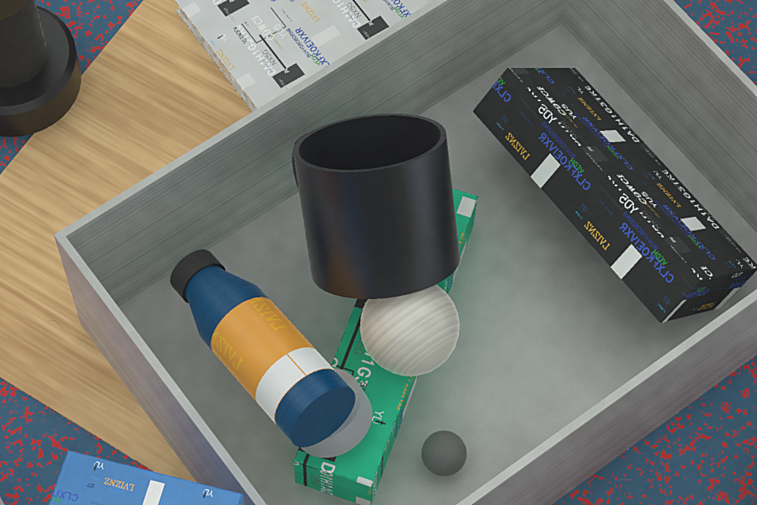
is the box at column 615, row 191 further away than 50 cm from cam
Yep.
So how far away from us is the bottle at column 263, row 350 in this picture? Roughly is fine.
101 cm.
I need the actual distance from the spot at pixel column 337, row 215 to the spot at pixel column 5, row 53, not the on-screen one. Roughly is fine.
26 cm.
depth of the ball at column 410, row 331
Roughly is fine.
103 cm.
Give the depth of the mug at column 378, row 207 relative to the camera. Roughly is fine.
101 cm.
